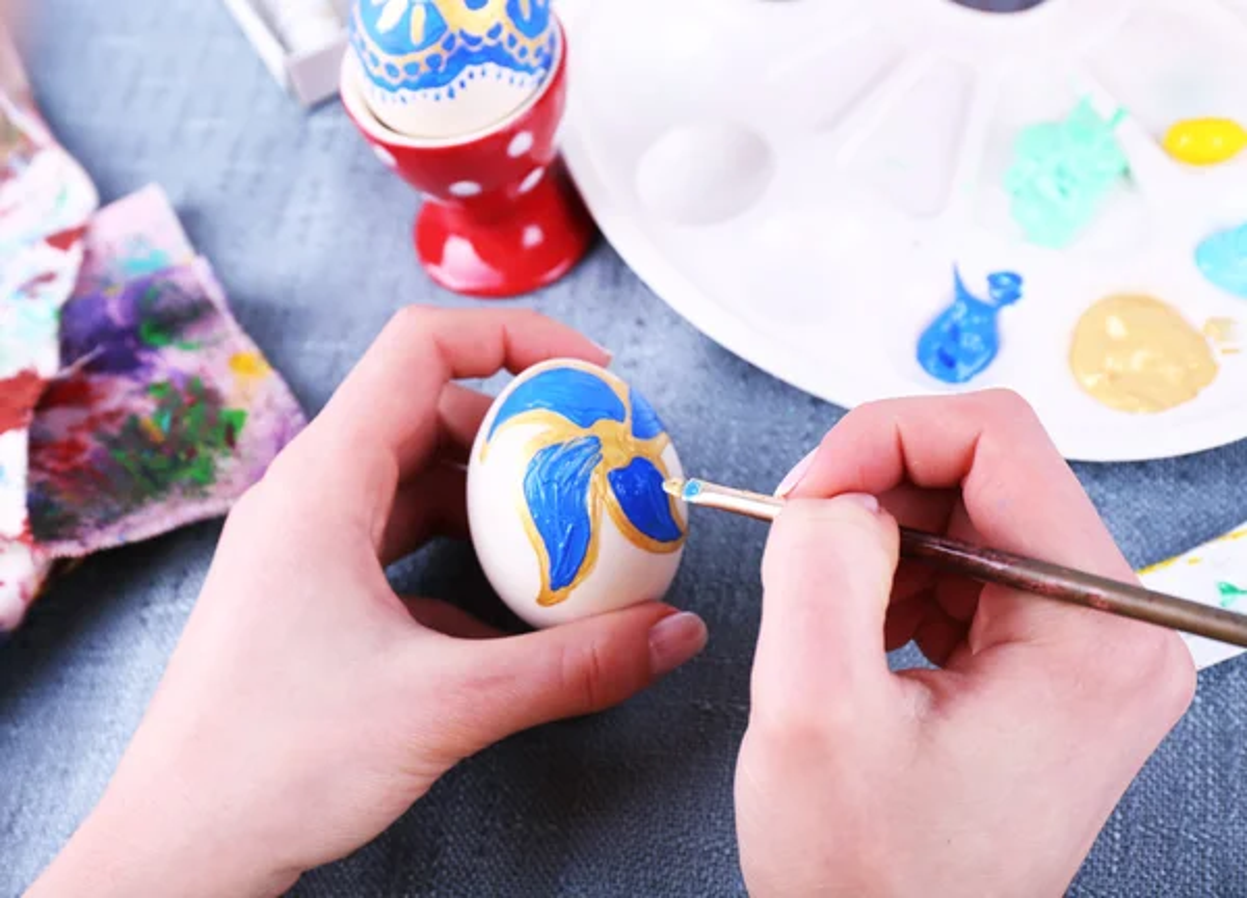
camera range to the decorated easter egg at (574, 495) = 35 cm
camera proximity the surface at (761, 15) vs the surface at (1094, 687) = the surface at (1094, 687)
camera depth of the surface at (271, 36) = 50 cm
